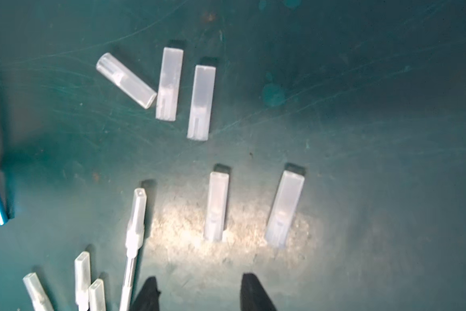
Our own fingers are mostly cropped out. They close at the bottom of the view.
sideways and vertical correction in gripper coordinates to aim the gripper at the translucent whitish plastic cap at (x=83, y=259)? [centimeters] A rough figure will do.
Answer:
9 to the left, 9 down
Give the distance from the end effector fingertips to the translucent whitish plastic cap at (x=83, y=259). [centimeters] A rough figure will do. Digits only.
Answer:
16
